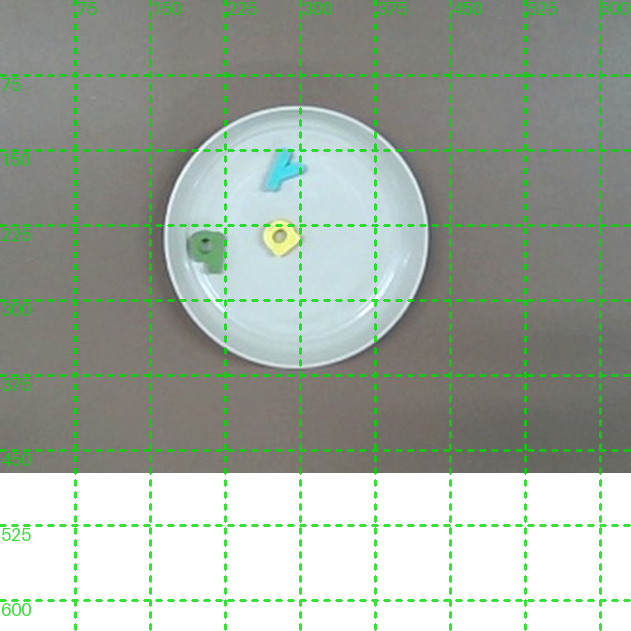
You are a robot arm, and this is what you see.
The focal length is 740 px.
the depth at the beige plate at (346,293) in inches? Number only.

22.8

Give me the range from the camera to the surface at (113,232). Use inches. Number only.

22.4

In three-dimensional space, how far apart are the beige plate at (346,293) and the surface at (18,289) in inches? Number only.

10.2

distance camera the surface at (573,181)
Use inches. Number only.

23.1

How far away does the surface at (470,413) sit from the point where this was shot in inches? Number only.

23.6

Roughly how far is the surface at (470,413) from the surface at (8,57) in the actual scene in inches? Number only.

18.0

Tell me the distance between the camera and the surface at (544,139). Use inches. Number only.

22.9

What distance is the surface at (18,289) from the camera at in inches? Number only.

22.3

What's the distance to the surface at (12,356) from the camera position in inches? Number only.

22.5

